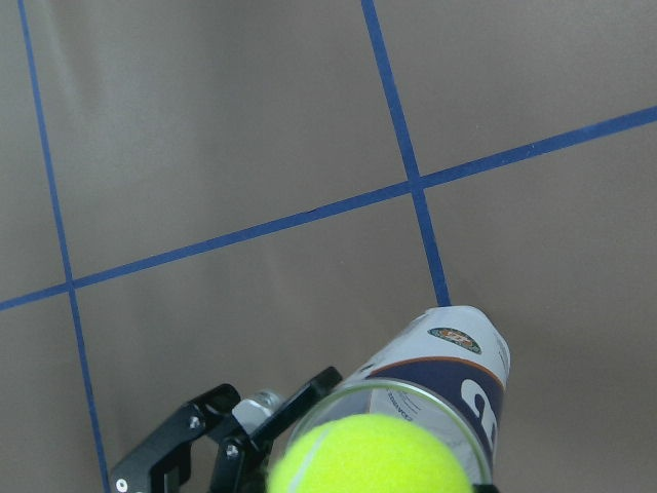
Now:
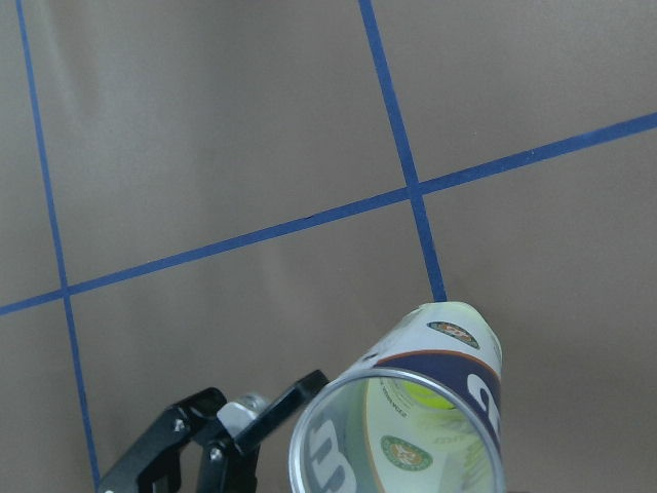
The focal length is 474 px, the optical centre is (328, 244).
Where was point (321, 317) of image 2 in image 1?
[324, 310]
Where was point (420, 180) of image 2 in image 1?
[421, 173]
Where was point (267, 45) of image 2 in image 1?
[268, 39]
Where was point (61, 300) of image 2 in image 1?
[66, 293]
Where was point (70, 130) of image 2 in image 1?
[73, 125]
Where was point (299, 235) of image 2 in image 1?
[301, 229]
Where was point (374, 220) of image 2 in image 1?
[375, 213]
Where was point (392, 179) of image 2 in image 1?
[394, 172]
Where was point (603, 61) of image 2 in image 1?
[603, 54]
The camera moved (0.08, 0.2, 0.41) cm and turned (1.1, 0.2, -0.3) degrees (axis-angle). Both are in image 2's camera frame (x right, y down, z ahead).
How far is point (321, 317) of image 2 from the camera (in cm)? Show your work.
In image 1: (324, 310)
Lens distortion: small
With the camera's turn undone = (324, 310) rotated by (-1.1, -0.2, 0.3) degrees = (322, 319)
Shift in y = 319 − 317 = 2 px, too small to triangulate
Estimated depth ≈ 40.4 cm
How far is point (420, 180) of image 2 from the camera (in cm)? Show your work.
In image 1: (421, 173)
Lens distortion: small
With the camera's turn undone = (421, 173) rotated by (-1.1, -0.2, 0.3) degrees = (419, 183)
Shift in y = 183 − 180 = 3 px, too small to triangulate
Estimated depth ≈ 37.2 cm
